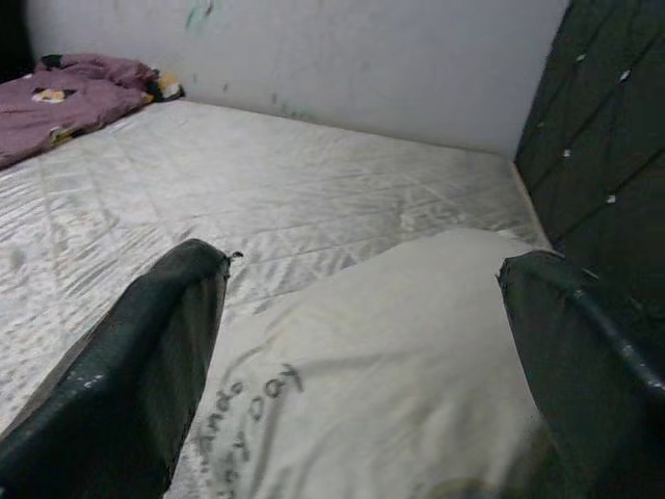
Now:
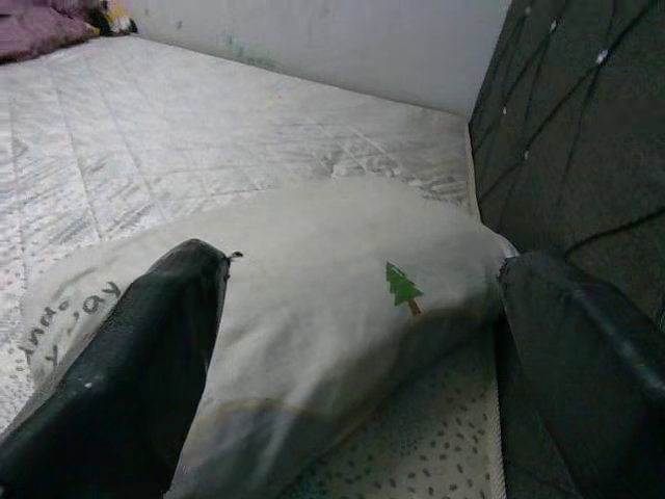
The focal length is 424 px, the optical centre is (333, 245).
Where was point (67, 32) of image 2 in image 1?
[126, 102]
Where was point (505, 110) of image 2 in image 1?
[568, 152]
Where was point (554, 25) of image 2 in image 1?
[625, 75]
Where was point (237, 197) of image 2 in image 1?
[322, 254]
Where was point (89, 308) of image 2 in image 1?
[273, 392]
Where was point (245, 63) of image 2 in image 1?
[289, 118]
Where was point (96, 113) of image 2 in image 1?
[169, 179]
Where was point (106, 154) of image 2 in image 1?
[190, 219]
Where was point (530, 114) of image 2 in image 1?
[610, 160]
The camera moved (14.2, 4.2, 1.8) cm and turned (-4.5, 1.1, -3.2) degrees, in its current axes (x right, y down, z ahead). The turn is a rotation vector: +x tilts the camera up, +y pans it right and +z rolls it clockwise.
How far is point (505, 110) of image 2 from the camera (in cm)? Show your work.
Match in image 1: (568, 152)
Lens distortion: small
Without the rotation = (568, 152) rotated by (4.5, -1.1, 3.2) degrees = (568, 131)
Parallax in x = 568 - 505 = 63 px
Pixels from centre = 568 - 333 = 235 px
Depth = (focal length * move right - pixels from centre * move ahead) / parallax = (424 * 14.2 - 235 * 1.8) / 63 = (6020.8 - 423) / 63 = 5597.8 / 63 = 88.9 cm
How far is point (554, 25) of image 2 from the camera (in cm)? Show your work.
Match in image 1: (625, 75)
Lens distortion: small
Without the rotation = (625, 75) rotated by (4.5, -1.1, 3.2) degrees = (633, 55)
Parallax in x = 633 - 554 = 79 px
Pixels from centre = 633 - 333 = 300 px
Depth = (focal length * move right - pixels from centre * move ahead) / parallax = (424 * 14.2 - 300 * 1.8) / 79 = (6020.8 - 540) / 79 = 5480.8 / 79 = 69.4 cm
